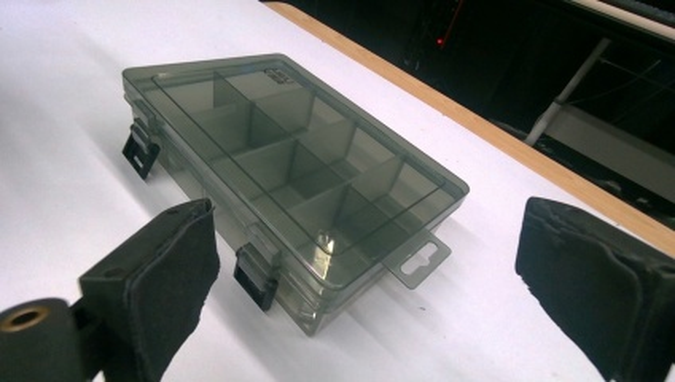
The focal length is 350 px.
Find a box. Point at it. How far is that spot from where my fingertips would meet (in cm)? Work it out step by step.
Where the fingertips would meet: at (364, 211), depth ≈ 11.2 cm
Box: at (287, 167), depth ≈ 23.8 cm
Forward = object depth - fingertip depth = 23.8 - 11.2 = 12.6 cm
Right of the fingertips ≈ -4.3 cm
Down from the fingertips ≈ -2.2 cm
Total distance = √(forward² + right² + down²) = √(12.6² + (-4.3)² + (-2.2)²) = 13.5 cm
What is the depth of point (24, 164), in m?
0.21
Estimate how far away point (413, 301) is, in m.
0.21
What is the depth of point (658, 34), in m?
0.79
